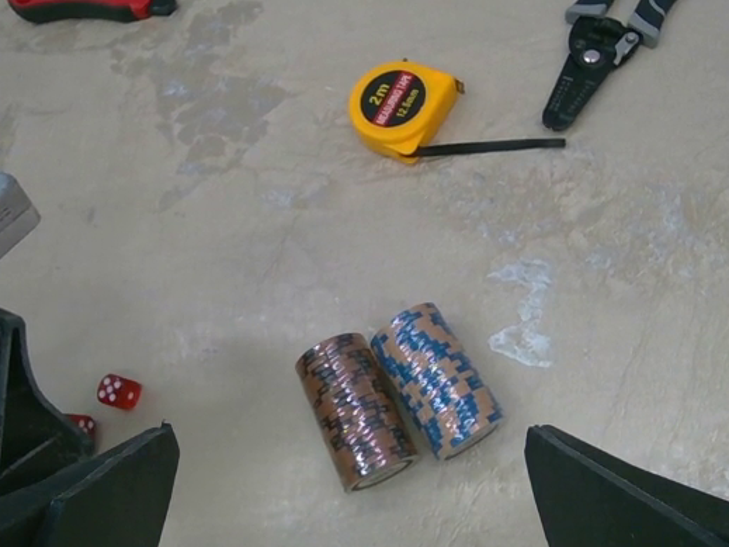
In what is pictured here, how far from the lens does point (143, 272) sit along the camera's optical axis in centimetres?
39.4

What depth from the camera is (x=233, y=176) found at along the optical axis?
401 mm

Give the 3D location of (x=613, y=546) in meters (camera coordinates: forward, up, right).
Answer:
(0.097, -0.044, 0.040)

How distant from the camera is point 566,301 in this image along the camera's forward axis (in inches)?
12.51

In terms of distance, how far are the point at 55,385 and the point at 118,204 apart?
5.00 inches

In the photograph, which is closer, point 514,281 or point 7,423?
point 7,423

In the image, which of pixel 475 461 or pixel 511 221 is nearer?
pixel 475 461

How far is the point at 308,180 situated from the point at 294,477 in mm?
178

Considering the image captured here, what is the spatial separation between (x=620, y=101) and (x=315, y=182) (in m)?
0.184

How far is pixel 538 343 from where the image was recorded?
314 millimetres

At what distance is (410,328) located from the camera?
293 millimetres

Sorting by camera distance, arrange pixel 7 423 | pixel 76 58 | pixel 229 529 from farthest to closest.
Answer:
pixel 76 58, pixel 229 529, pixel 7 423

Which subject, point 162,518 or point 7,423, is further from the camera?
point 7,423

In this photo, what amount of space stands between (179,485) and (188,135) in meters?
0.231

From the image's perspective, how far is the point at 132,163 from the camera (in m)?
0.428

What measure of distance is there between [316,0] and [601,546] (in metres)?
0.419

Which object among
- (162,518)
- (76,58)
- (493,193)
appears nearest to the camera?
(162,518)

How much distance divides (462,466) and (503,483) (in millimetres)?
21

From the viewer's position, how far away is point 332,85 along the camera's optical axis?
0.406 m

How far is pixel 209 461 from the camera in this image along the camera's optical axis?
0.337m

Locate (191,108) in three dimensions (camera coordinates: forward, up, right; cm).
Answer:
(43.1, 11.6, -12.2)

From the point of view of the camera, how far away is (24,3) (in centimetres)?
49.3

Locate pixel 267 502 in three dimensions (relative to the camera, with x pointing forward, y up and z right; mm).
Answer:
(321, -122, -52)
